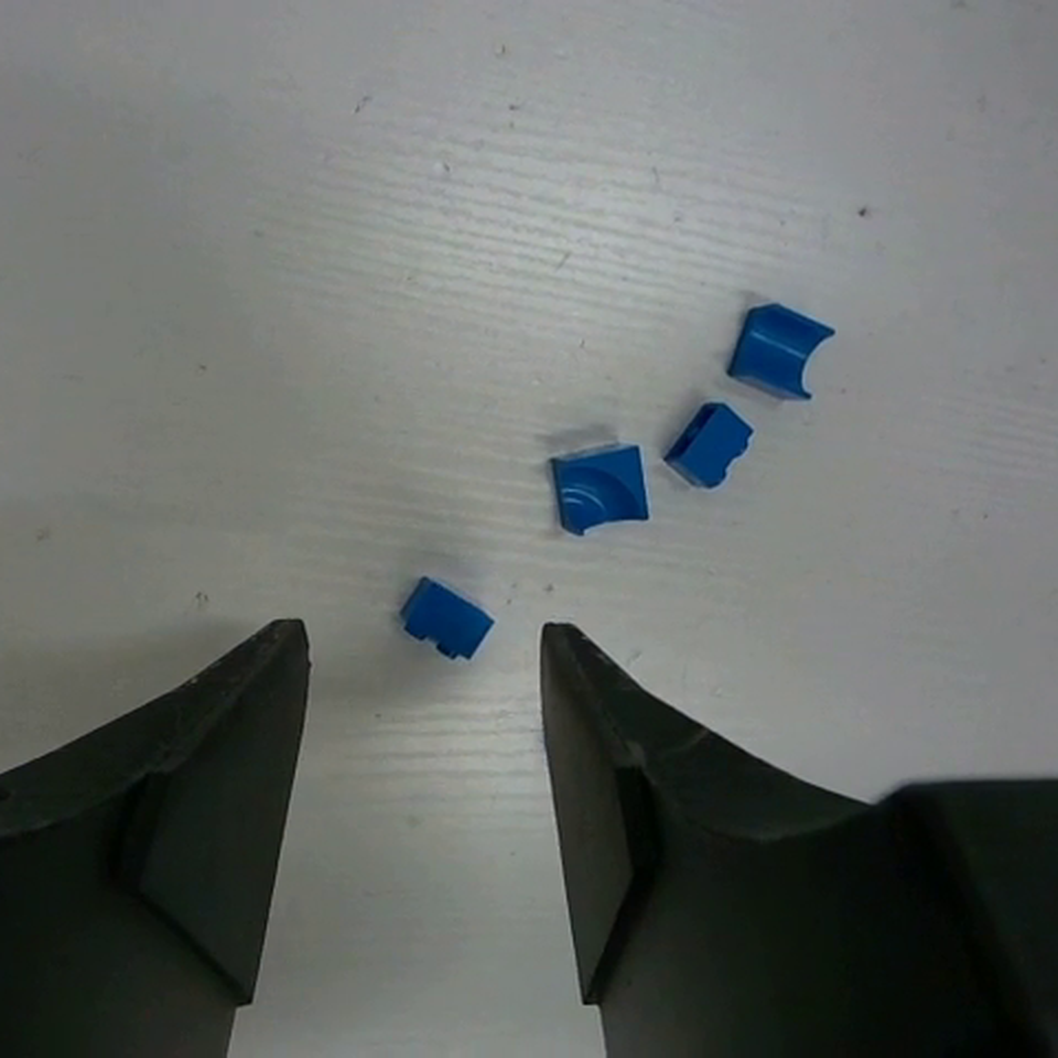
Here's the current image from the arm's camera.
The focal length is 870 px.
(1) Would the NumPy slice img[:, img.shape[1] // 2:] include the tiny blue brick at (715,439)?
(a) yes
(b) no
Solution: a
(2) Would the tiny blue brick at (715,439) be right of centre in a horizontally flipped copy of this image?
(a) yes
(b) no
Solution: b
(3) Would the tiny dark blue lego at (779,340) have to move leftward in the picture to reach its centre?
(a) no
(b) yes
Solution: b
(4) Where should a highlight box go to cover the tiny dark blue lego at (779,340), left or right?
(a) left
(b) right
Solution: b
